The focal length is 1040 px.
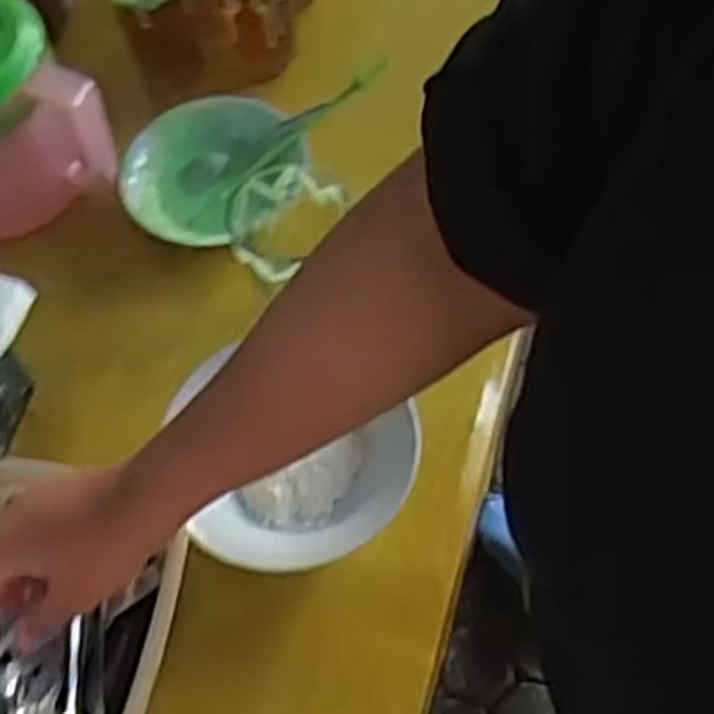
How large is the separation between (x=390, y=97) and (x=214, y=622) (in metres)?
0.44

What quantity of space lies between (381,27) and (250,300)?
0.34 meters

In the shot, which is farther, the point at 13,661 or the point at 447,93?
the point at 13,661

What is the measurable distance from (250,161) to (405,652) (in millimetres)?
401

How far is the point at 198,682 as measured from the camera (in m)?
0.62

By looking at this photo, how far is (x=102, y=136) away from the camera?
78.1 centimetres

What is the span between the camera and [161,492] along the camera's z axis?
20.58 inches

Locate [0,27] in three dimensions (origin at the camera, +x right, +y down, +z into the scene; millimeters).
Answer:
(-256, -237, 745)

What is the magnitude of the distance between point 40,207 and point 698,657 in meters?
0.60

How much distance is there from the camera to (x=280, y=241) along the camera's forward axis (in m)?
0.87

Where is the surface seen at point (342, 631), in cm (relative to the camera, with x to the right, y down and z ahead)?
(-0.9, 16.7, 63.9)

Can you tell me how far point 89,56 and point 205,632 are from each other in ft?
1.84

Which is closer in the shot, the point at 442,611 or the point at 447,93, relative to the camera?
the point at 447,93

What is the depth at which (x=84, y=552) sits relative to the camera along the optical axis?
1.756 feet

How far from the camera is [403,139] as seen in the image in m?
0.86

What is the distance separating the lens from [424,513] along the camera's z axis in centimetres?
68.3

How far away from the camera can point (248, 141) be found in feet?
2.75

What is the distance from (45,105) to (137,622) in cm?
36.8

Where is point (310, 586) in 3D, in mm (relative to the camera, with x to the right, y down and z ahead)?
(-28, 141, 644)

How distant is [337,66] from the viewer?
3.101 ft
